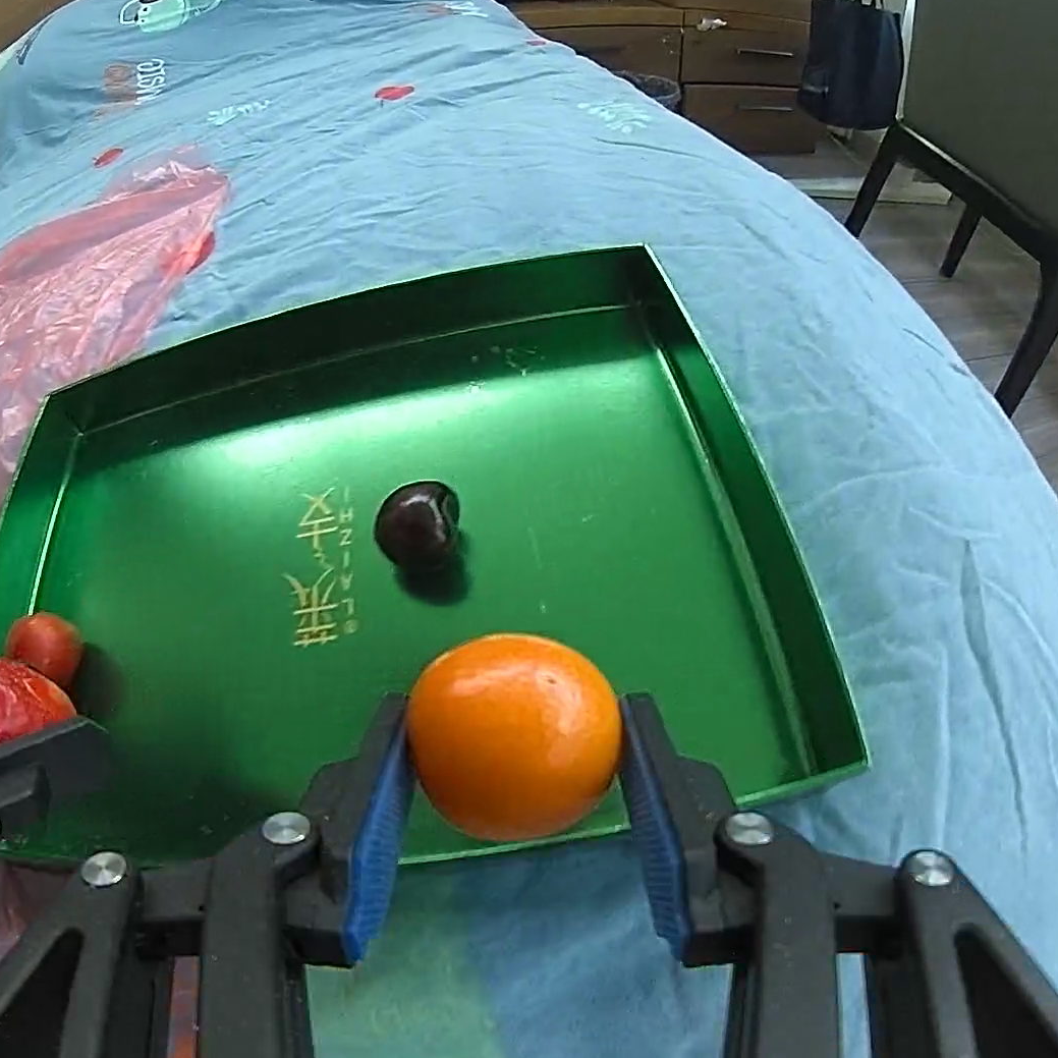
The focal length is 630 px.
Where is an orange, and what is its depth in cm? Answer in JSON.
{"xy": [513, 720], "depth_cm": 9.7}
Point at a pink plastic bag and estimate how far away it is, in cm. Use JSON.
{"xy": [72, 297], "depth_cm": 32.6}
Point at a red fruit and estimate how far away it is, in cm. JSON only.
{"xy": [44, 643], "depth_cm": 17.7}
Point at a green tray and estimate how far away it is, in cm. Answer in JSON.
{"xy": [197, 495], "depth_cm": 23.6}
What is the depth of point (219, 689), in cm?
19.2
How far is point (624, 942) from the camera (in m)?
0.14
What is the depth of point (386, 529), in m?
0.20
